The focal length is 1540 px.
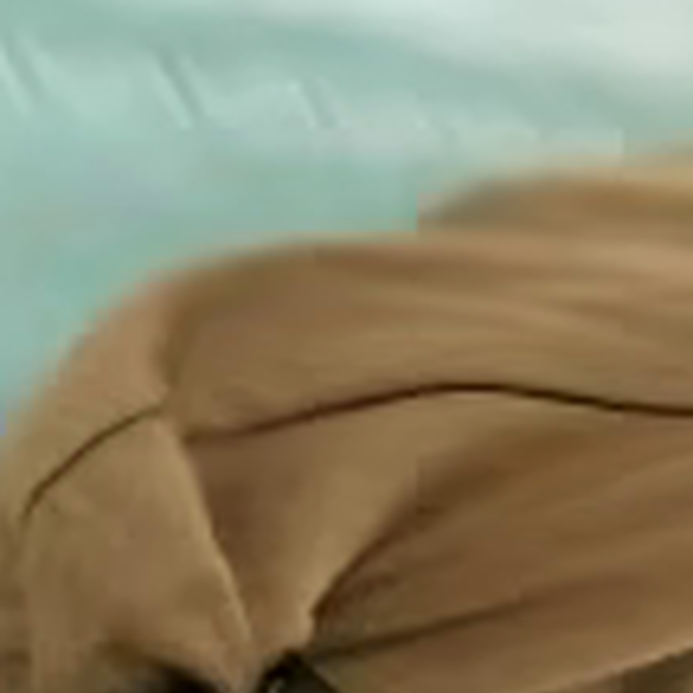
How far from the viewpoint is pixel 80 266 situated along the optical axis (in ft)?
0.915

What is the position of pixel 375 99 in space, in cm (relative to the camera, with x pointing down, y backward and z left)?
(-5.1, -32.4, -0.6)

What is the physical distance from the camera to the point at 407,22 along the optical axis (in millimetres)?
328

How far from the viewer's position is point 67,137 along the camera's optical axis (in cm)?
27.5

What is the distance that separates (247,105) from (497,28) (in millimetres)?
72

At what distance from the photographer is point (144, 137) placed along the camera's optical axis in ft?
0.939

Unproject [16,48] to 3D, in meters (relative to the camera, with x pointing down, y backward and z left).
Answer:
(-0.051, -0.267, 0.057)

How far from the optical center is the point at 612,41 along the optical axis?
0.372m

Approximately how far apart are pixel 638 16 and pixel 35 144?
0.553ft

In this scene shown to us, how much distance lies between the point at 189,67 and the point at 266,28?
20 mm

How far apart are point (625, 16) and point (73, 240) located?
16.1cm

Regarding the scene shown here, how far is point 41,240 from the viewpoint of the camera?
273 millimetres

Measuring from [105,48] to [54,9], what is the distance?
1.2 centimetres

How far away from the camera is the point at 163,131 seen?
28.9cm

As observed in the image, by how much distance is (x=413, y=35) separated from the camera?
12.97 inches

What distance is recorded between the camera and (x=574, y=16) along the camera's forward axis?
362 millimetres

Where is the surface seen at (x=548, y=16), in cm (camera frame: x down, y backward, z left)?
(-7.4, -35.6, -4.5)

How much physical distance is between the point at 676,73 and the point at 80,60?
0.171 meters
